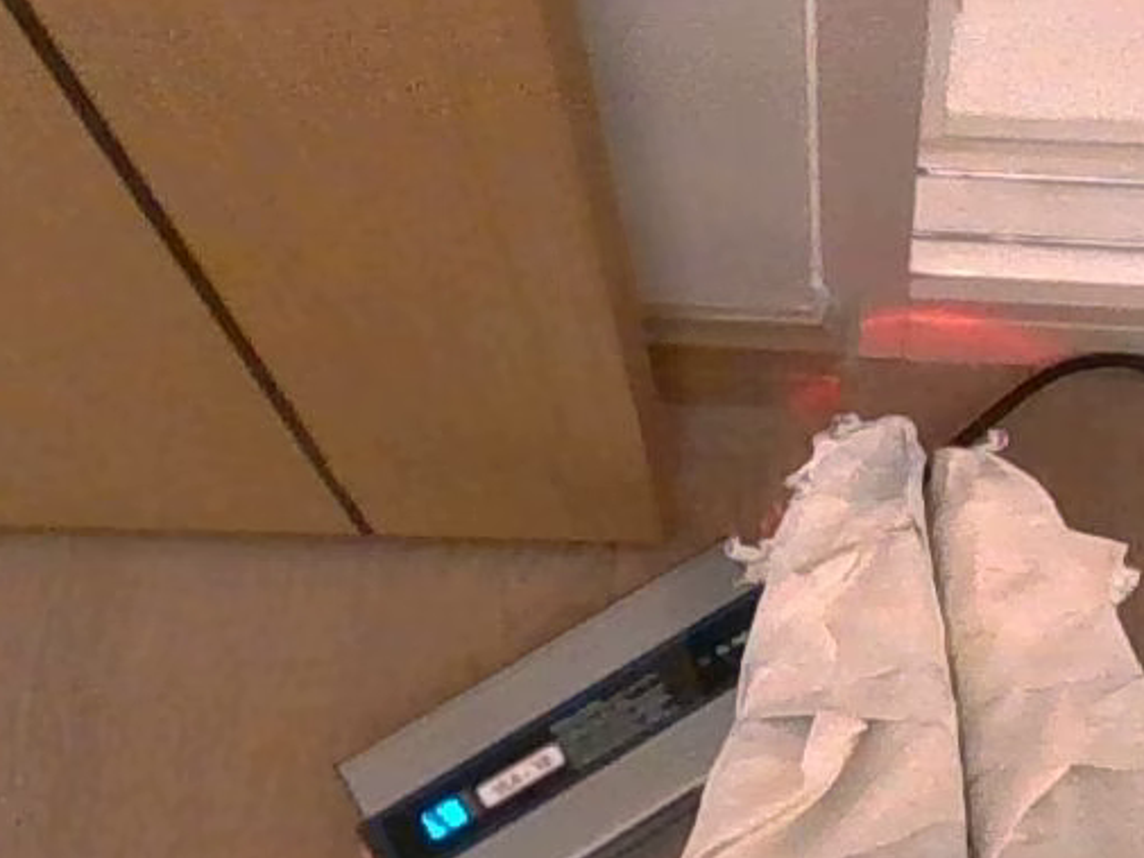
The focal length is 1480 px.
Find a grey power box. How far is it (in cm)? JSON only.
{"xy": [551, 764], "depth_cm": 69.9}
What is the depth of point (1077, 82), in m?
0.824
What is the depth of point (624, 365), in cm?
62.8
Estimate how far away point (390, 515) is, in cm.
75.9
